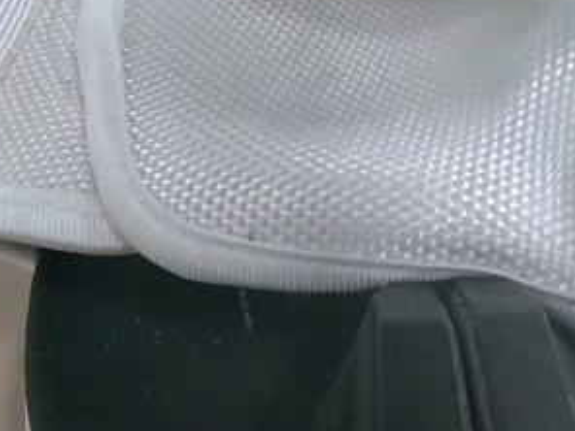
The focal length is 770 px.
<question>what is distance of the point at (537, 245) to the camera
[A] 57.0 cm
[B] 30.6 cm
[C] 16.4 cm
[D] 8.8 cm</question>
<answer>D</answer>
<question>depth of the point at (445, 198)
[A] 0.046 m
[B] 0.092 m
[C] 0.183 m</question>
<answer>B</answer>
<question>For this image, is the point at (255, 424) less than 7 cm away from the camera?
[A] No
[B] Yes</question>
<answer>A</answer>
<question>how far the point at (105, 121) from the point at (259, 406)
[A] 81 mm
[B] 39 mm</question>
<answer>B</answer>
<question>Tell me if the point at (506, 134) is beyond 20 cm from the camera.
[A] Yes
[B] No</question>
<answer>B</answer>
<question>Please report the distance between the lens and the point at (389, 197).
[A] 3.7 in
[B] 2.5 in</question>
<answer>A</answer>
